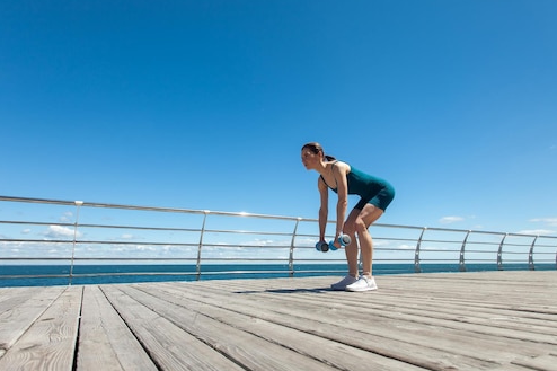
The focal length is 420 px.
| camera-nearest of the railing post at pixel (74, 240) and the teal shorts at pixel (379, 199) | the teal shorts |
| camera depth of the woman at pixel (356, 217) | 11.8 ft |
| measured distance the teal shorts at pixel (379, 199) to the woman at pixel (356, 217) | 0.8 ft |
